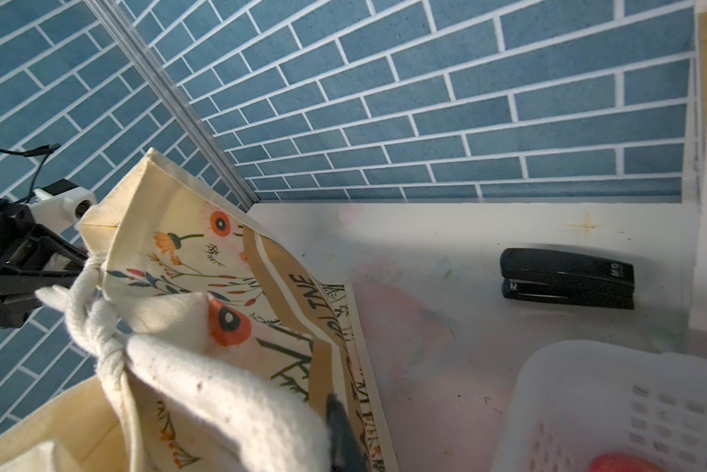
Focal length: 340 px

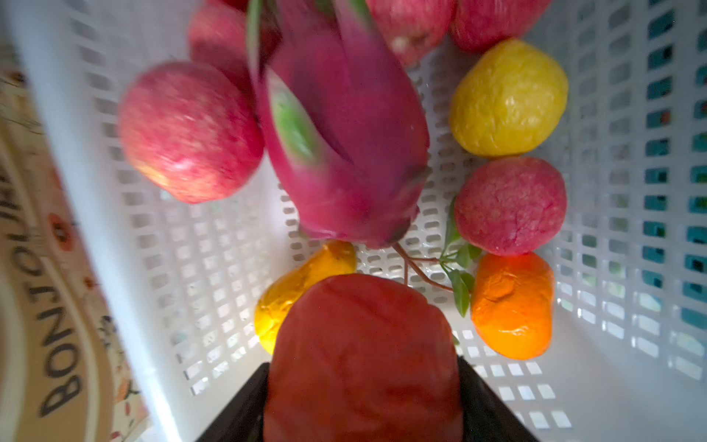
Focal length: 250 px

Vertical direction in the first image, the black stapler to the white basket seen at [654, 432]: down.
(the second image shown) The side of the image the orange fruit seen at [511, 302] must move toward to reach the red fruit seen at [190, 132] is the left.
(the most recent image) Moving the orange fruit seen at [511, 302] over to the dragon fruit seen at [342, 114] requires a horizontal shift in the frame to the left.
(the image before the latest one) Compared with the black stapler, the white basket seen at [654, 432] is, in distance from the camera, closer.
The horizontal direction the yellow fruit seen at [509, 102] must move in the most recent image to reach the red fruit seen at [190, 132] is left.
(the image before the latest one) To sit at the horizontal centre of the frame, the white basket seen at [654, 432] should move left.
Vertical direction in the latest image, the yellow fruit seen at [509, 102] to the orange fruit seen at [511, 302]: down.
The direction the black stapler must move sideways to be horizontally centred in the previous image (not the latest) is left.
